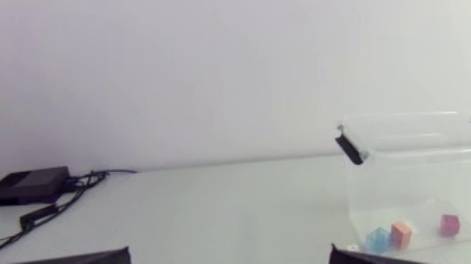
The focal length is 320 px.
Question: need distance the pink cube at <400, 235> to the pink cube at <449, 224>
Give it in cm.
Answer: 8.7

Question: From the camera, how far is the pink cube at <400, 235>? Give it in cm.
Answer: 41.7

